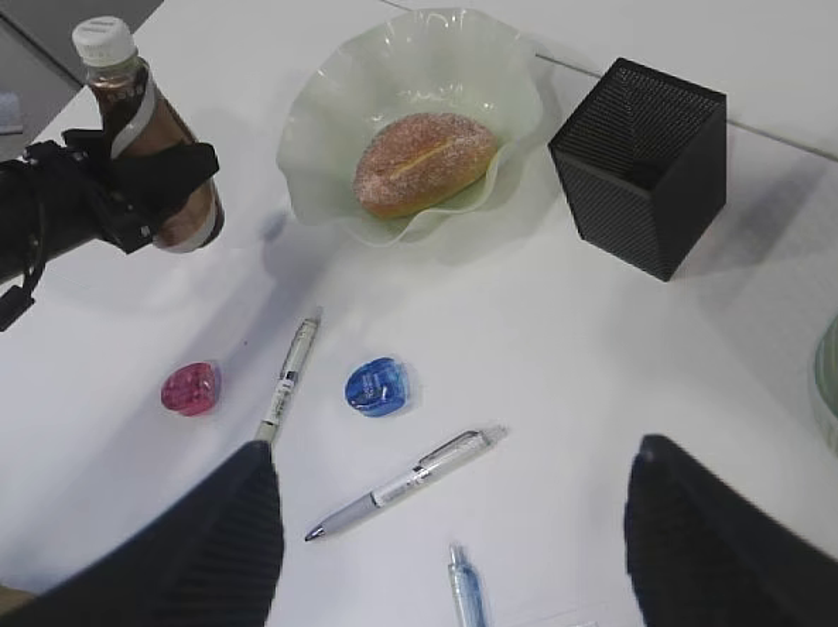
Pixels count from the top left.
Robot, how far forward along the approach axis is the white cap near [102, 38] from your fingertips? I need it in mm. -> 343 millimetres
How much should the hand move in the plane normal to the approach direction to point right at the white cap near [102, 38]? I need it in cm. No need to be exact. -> left: 19 centimetres, then up: 5 centimetres
